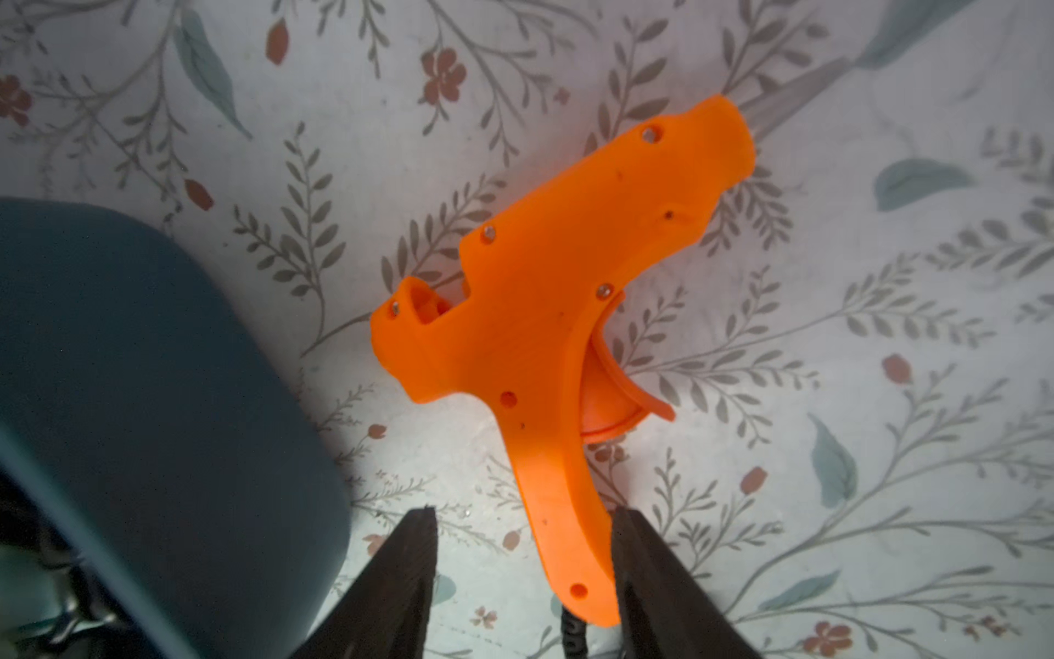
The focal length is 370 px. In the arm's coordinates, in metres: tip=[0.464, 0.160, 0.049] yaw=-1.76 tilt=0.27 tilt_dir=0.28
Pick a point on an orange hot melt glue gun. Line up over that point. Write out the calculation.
Orange hot melt glue gun: pixel (514, 348)
Spot straight below the gripper: (528, 507)
Offset right in the image ≈ -0.004 m
Offset up in the image ≈ 0.044 m
Image right, in the arm's axes = (cos(yaw), sin(yaw)) = (cos(-1.76), sin(-1.76)) = (-0.188, -0.982)
Image up, in the arm's axes = (-sin(yaw), cos(yaw)) = (0.982, -0.188)
Move = offset right * image right + offset up * image up = -0.004 * (-0.188, -0.982) + 0.044 * (0.982, -0.188) = (0.044, -0.004) m
New position = tip + move = (0.464, 0.160) + (0.044, -0.004) = (0.508, 0.156) m
Distance to move = sqrt(0.044^2 + (-0.004)^2) = 0.044 m
Lined up before the move (within 0.02 m)? 0.044 >= 0.02, so no
